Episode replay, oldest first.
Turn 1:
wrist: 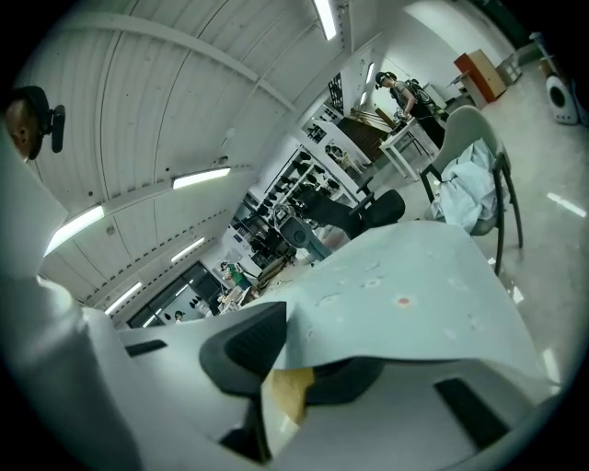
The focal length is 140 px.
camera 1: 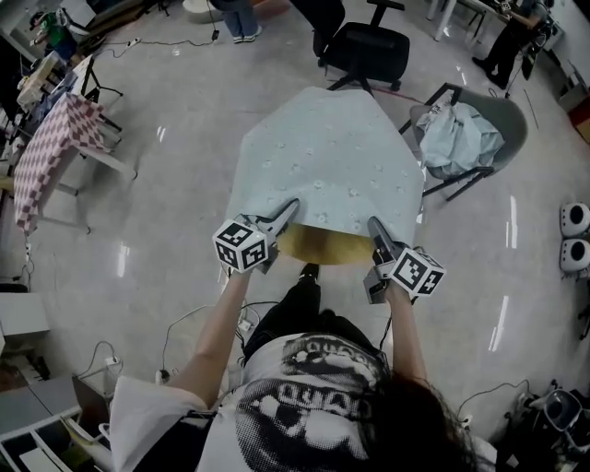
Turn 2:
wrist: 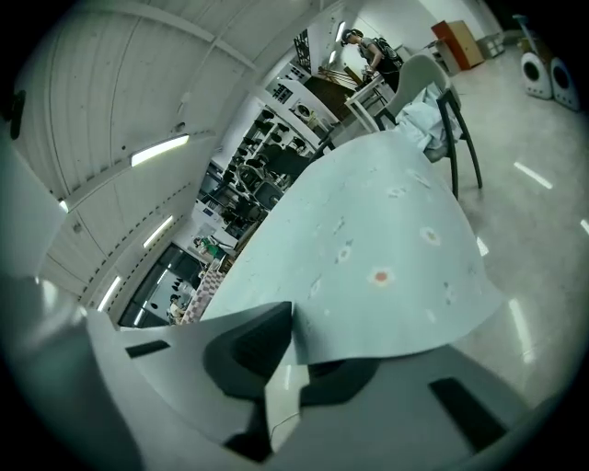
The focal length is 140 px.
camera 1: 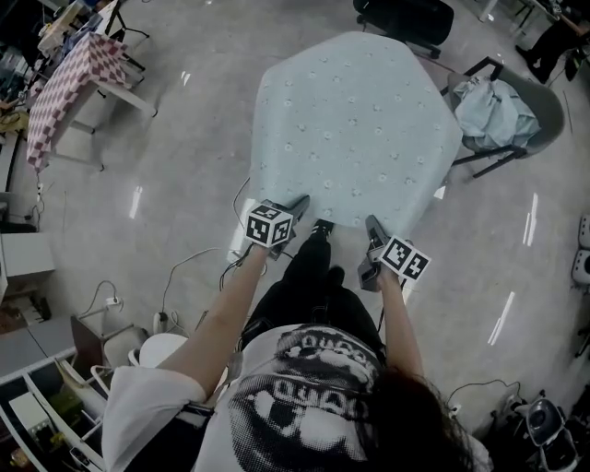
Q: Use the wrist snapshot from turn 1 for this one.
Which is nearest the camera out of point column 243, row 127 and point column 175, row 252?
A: Point column 243, row 127.
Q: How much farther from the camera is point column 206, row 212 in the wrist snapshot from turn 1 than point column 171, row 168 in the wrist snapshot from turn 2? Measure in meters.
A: 1.21 metres.
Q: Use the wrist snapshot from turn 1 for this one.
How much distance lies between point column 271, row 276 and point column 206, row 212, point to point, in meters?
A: About 2.83 metres.
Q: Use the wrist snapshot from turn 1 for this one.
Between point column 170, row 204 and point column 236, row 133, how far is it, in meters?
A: About 1.87 metres.
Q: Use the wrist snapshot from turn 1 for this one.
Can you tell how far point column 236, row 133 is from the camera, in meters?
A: About 2.23 metres.
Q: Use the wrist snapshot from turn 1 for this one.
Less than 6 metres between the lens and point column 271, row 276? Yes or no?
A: Yes.
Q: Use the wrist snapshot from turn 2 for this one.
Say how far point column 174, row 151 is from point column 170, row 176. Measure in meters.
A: About 0.74 metres.
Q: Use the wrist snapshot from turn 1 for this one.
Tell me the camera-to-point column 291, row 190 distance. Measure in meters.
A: About 3.11 metres.
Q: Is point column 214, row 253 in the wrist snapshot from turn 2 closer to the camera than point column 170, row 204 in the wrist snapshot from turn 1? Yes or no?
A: No.
